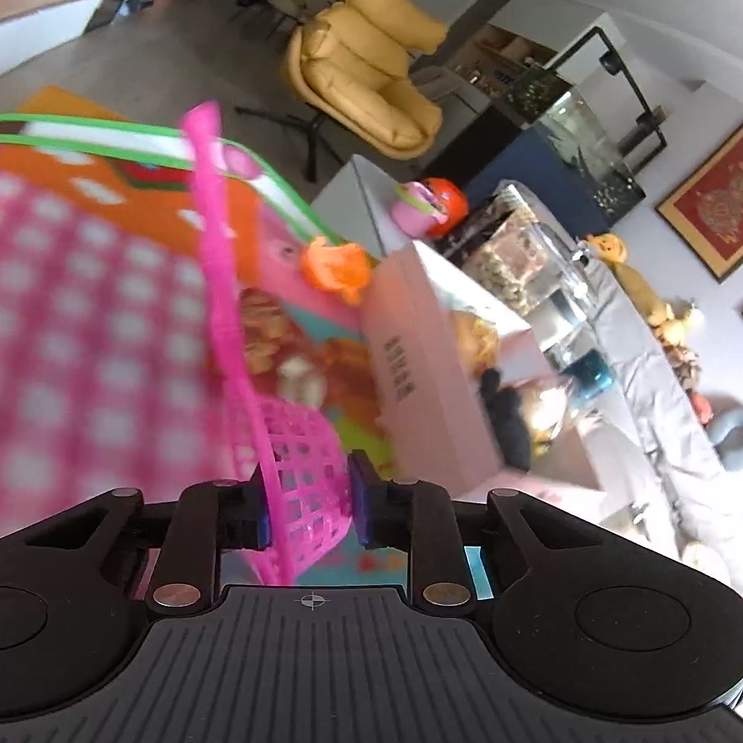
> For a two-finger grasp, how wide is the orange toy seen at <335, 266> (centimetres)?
5.7 cm.
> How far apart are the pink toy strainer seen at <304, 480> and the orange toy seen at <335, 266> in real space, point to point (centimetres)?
23.3 cm.
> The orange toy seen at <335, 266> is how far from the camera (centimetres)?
33.3 cm.
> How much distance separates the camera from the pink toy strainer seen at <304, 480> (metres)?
0.122 m.
